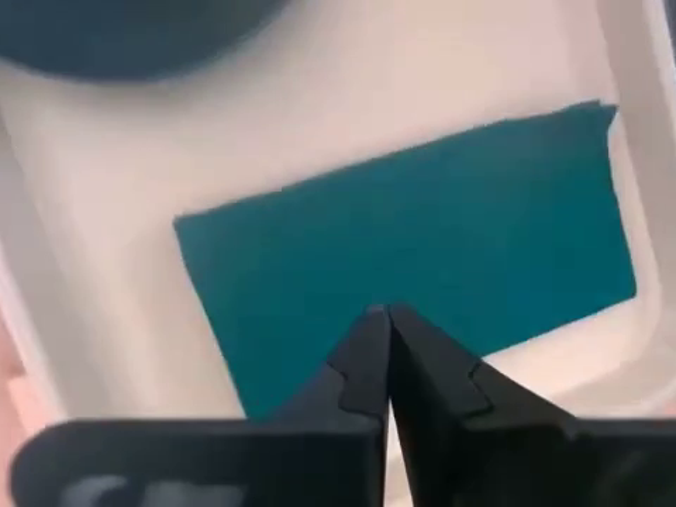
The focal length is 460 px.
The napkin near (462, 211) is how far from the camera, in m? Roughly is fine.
0.24 metres.

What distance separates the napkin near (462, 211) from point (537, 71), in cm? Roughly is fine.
9 centimetres or so.

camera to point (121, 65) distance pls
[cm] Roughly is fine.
Approximately 19 centimetres.

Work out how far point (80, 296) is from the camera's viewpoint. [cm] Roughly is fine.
21 centimetres or so.

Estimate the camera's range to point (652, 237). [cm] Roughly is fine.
Point (652, 237) sits about 25 centimetres away.

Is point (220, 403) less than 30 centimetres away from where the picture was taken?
Yes.

